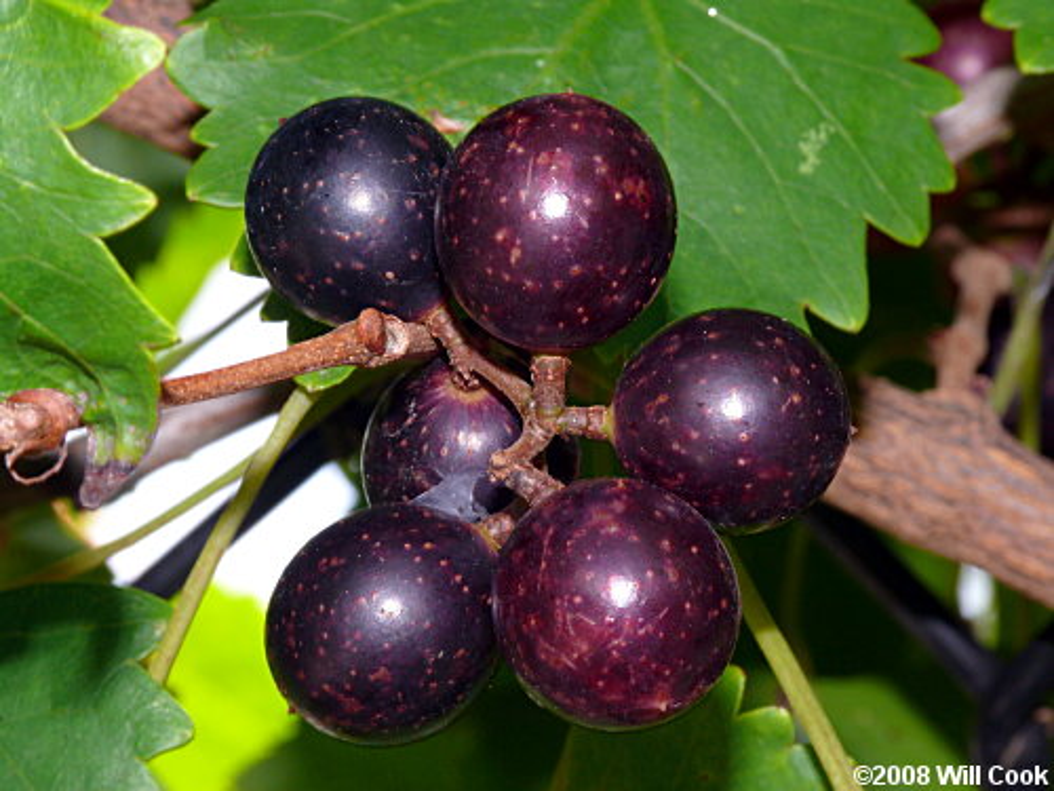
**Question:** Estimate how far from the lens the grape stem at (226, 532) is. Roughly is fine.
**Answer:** Around 0.23 m

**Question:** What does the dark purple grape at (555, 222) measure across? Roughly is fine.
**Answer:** Around 0.02 m

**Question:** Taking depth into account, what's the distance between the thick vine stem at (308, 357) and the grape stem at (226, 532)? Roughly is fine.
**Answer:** Around 0.05 m

